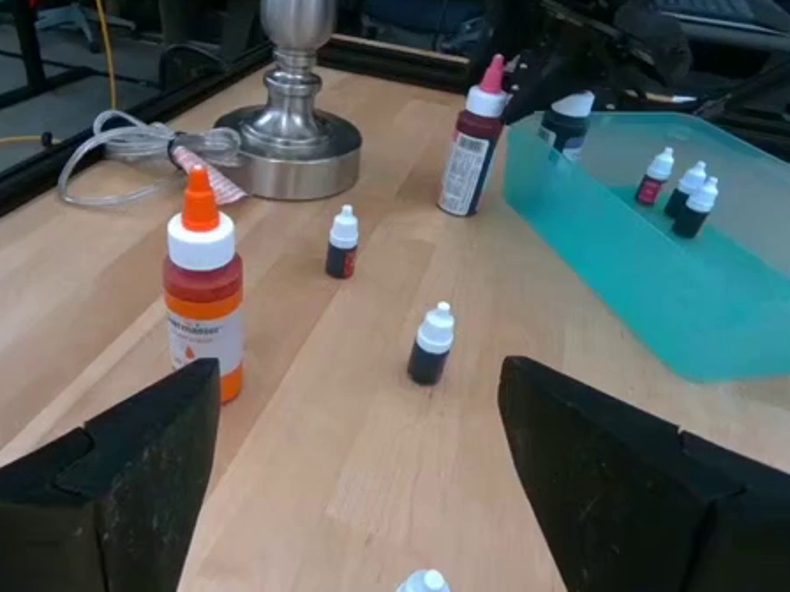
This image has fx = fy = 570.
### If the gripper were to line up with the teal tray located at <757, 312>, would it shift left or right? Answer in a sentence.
Aligning the TCP with the teal tray located at <757, 312> requires a shift to the right.

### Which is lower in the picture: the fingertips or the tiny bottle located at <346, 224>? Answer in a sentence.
The fingertips are lower in the picture.

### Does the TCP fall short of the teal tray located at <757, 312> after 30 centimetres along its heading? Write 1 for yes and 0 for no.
0

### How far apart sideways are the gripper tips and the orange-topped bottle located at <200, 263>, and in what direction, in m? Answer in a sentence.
The arm's lateral step to align the jaws with the orange-topped bottle located at <200, 263> is 0.057 metres to the left.

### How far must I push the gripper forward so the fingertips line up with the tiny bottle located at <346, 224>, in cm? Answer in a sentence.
In the gripper's forward direction, the gap from the tips to the tiny bottle located at <346, 224> measures 25.4 centimetres.

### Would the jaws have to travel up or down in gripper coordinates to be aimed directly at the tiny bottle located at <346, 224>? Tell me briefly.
Shift down.

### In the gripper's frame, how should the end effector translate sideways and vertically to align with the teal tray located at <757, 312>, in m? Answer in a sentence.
It's 0.215 metres to the right and 0.055 metres down in the gripper's frame.

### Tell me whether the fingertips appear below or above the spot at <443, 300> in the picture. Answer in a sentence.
The fingertips appear below the spot at <443, 300> in the picture.

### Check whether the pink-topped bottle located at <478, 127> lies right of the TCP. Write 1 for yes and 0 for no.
1

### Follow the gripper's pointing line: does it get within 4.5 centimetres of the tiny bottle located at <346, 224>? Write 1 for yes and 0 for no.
1

